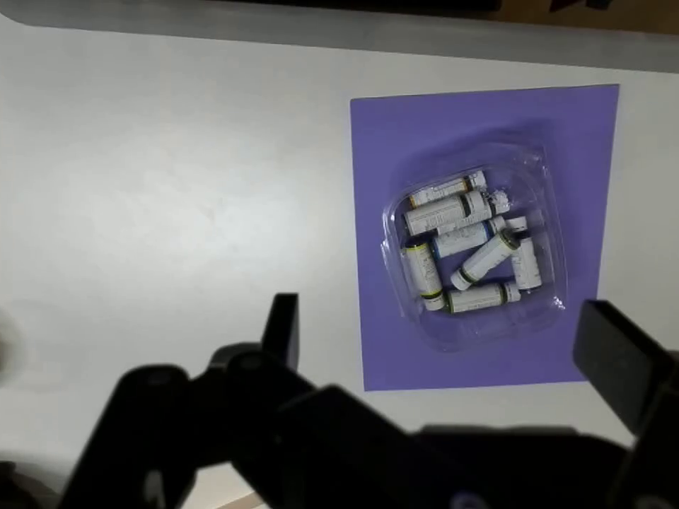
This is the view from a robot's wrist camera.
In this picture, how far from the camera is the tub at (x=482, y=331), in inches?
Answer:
22.9 in
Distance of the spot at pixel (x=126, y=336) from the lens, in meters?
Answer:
0.590 m
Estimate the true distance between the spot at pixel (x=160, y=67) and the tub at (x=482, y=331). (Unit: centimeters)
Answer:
43.4 cm
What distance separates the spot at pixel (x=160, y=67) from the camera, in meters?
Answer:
0.501 m
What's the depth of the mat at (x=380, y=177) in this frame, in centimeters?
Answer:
53.2 cm
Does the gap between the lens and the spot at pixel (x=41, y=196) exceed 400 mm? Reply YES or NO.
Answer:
YES
